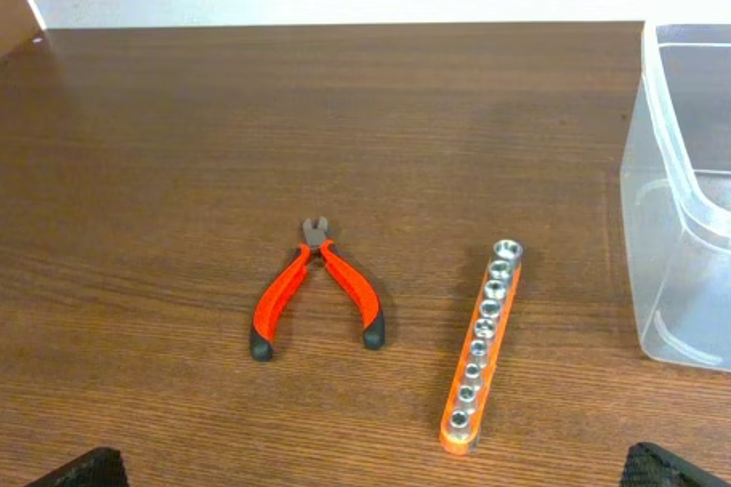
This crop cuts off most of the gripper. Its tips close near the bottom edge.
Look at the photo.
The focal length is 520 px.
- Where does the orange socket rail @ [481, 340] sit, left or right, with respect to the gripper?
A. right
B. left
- A.
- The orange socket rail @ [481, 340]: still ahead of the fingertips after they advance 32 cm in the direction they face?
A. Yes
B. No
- B.
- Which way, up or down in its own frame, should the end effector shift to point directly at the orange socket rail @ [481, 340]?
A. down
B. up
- A.
